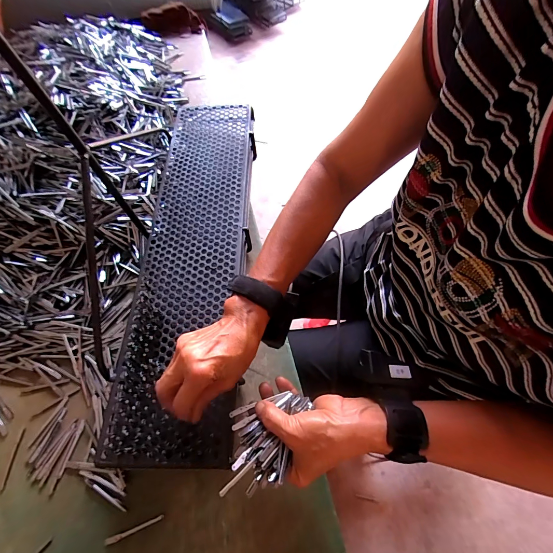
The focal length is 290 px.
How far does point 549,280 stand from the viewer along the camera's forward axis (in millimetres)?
190

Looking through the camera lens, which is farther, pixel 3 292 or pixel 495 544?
pixel 495 544

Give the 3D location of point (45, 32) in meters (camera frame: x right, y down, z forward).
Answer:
(-0.525, -0.556, 0.671)

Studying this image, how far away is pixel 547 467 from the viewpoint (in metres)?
0.241

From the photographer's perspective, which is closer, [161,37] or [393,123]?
[393,123]

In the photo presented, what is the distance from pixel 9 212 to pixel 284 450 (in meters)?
0.530

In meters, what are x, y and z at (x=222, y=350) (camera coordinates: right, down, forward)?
(-0.052, 0.072, 0.287)

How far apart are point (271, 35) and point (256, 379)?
83.02 inches

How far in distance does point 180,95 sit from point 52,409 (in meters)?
0.669

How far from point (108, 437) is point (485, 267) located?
402mm

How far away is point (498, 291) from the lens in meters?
0.225

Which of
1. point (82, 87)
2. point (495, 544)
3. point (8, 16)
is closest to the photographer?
point (82, 87)

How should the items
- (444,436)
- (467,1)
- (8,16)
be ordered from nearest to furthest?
(467,1) → (444,436) → (8,16)

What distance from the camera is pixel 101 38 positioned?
71.2 cm

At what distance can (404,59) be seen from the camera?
0.240 m

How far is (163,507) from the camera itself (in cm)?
35.2

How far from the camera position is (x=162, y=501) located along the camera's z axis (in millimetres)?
355

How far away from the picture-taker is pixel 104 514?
0.348 meters

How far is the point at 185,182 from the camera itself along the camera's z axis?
0.485 meters

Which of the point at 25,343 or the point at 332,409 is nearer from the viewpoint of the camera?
the point at 332,409

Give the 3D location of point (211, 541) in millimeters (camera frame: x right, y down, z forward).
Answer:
(-73, 299, 332)

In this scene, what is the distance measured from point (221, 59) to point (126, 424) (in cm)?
177.0

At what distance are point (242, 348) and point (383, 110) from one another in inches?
10.32
